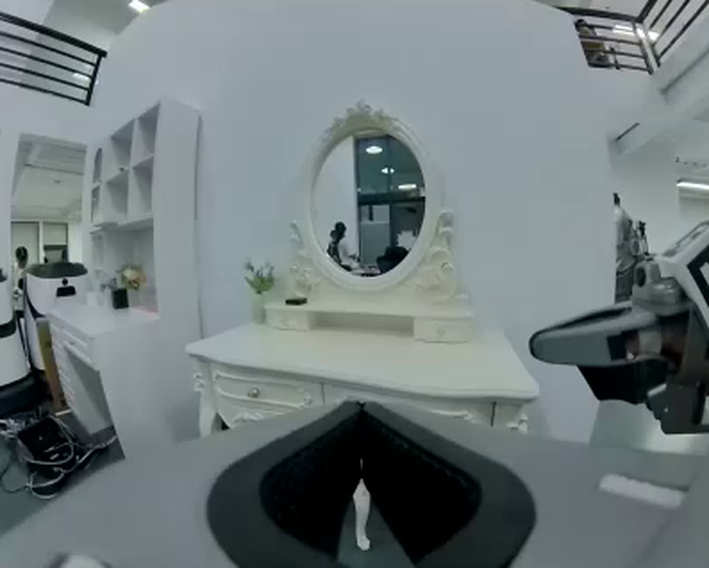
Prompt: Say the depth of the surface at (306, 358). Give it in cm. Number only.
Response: 75.6

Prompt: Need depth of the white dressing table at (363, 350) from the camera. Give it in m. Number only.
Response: 0.799

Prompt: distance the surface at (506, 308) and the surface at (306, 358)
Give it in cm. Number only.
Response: 70.8

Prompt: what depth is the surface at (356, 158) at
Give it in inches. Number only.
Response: 41.2

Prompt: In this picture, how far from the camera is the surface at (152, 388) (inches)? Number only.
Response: 46.5

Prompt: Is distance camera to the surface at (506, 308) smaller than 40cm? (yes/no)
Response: no

